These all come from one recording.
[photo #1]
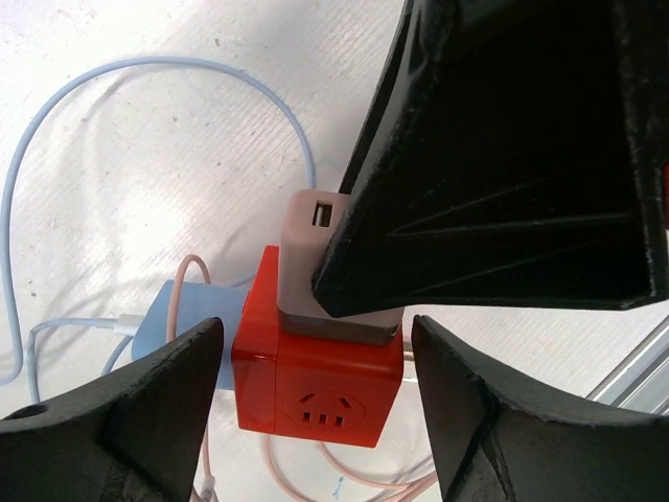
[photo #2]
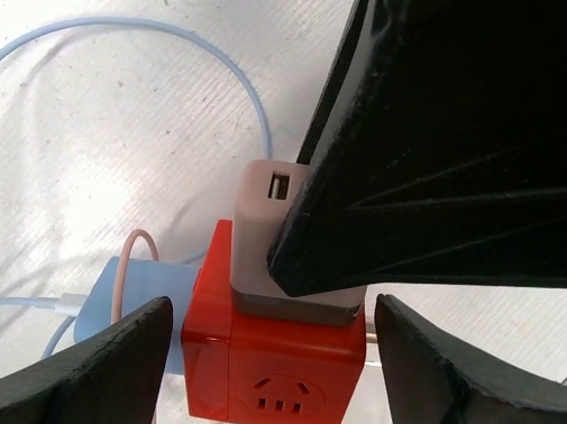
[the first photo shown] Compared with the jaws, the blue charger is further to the left in the image.
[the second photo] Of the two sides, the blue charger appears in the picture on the left.
